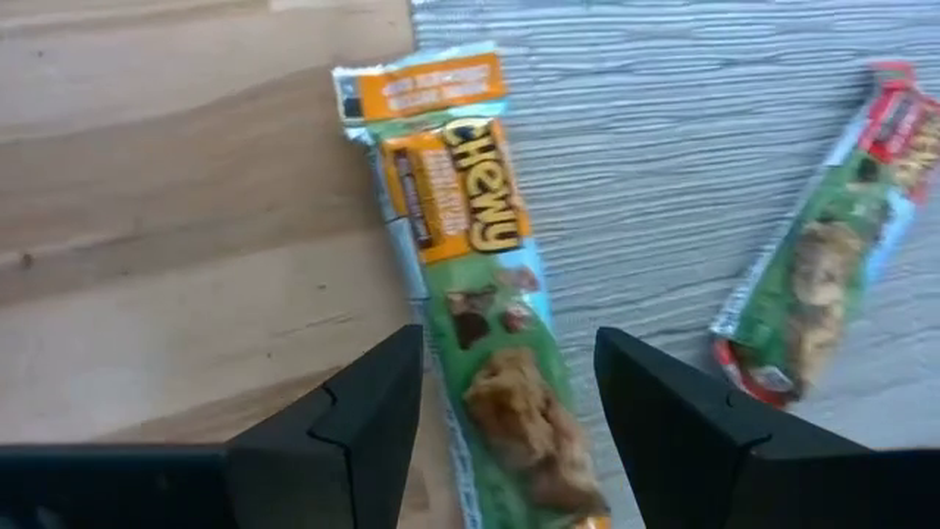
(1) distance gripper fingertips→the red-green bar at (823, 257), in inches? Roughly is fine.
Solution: 4
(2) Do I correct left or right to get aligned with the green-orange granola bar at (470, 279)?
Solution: left
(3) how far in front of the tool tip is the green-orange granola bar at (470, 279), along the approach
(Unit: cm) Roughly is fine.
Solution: 1
